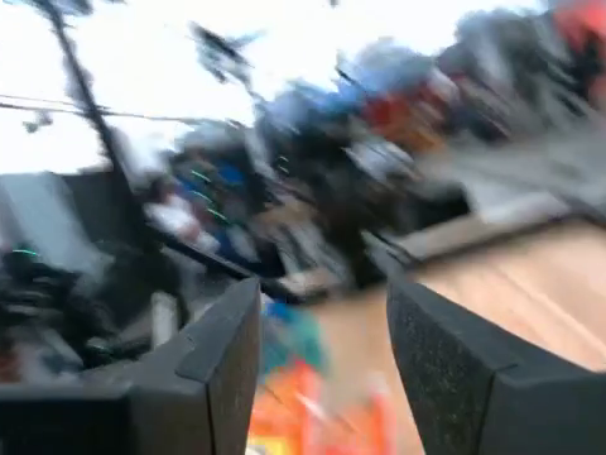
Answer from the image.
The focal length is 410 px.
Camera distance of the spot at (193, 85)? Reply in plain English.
Depth: 11.8 ft.
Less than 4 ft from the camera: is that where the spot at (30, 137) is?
No
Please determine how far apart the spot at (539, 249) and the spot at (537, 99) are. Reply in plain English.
I get 14.4 ft.
